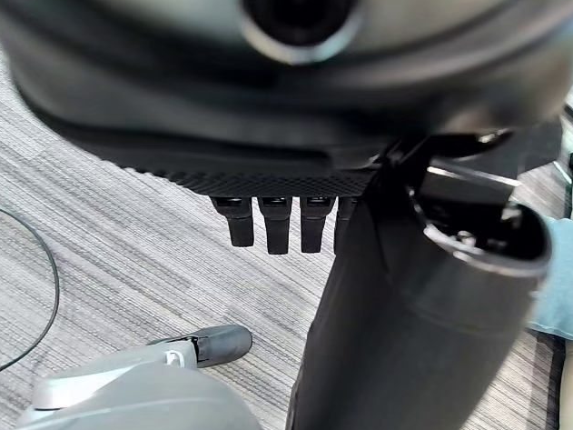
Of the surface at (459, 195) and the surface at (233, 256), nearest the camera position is the surface at (459, 195).
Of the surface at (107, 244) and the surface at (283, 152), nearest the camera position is the surface at (283, 152).
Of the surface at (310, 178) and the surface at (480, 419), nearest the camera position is the surface at (310, 178).
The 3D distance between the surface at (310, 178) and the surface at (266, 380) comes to 0.610 meters.
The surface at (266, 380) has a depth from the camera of 0.569 meters.
